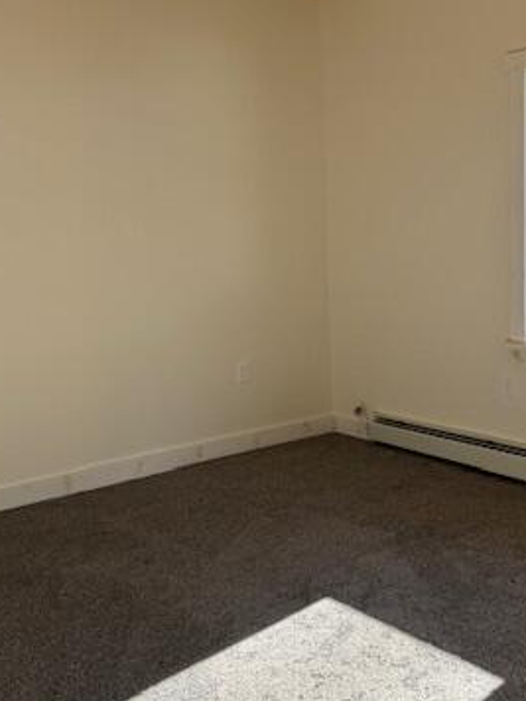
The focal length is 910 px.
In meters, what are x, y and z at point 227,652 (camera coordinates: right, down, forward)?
(-0.11, 0.97, 2.94)

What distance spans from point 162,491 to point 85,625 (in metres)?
1.48

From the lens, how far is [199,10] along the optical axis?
191 inches

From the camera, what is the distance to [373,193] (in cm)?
518

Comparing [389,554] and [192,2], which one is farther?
[192,2]

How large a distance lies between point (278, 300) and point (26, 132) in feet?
5.85

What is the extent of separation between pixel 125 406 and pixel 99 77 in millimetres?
1702

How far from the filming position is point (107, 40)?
14.8 feet

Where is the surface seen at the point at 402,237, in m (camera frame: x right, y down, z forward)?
(0.78, -0.63, 5.04)

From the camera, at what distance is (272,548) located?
150 inches

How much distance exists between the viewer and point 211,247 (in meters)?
5.04

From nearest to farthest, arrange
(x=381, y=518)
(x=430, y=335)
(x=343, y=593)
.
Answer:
(x=343, y=593) → (x=381, y=518) → (x=430, y=335)

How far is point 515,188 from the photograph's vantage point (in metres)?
4.38

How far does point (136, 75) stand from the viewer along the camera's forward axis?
15.2 feet

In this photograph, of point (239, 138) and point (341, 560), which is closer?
point (341, 560)

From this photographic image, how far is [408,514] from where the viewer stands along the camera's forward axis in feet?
13.6

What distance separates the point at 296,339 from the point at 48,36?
2.23m

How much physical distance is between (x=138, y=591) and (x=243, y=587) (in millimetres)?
390

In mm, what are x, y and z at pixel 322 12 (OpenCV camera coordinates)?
(354, -2019, 5341)

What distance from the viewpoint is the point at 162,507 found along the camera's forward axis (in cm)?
437

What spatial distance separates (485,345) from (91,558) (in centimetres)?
224

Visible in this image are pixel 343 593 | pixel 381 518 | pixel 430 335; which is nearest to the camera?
pixel 343 593

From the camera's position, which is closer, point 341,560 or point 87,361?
point 341,560
